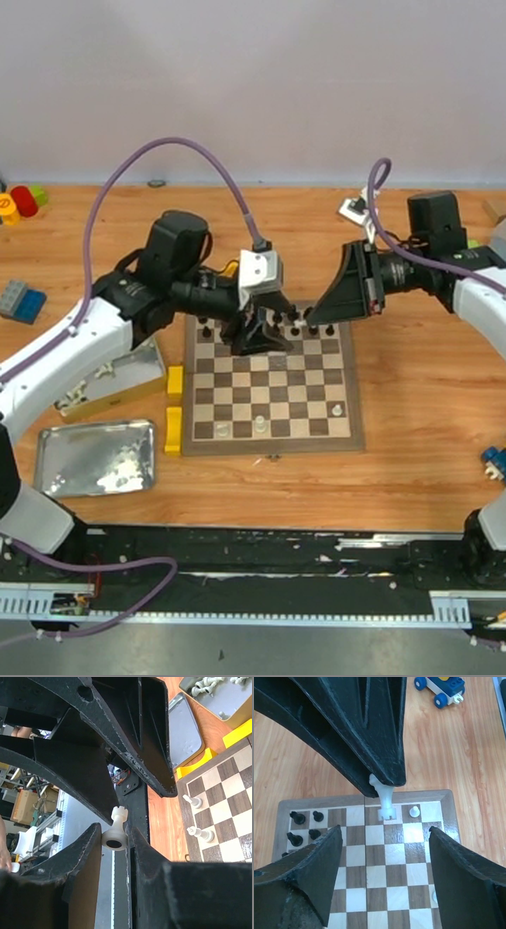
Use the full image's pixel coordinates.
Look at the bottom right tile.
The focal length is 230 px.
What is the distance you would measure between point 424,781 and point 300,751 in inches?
9.63

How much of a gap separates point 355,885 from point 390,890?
50mm

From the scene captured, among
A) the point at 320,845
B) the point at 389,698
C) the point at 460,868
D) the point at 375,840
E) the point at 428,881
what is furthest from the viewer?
the point at 375,840

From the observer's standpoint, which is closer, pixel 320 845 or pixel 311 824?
pixel 320 845

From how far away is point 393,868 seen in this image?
1.078ft

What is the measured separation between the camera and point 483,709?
1.493 feet

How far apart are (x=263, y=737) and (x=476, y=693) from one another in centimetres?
45.1

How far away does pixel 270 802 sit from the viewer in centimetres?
41.0

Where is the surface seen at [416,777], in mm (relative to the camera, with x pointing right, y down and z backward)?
(66, -46, -408)

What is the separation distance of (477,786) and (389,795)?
1.019 feet

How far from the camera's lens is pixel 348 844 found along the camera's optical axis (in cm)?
34.6

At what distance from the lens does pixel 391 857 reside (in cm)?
33.5

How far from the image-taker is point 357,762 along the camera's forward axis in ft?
0.46

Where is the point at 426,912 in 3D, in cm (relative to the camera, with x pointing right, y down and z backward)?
(6.3, 14.9, -30.5)

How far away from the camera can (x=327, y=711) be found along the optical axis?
112 mm

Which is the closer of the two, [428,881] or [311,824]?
[428,881]

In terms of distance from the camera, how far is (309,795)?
409 millimetres
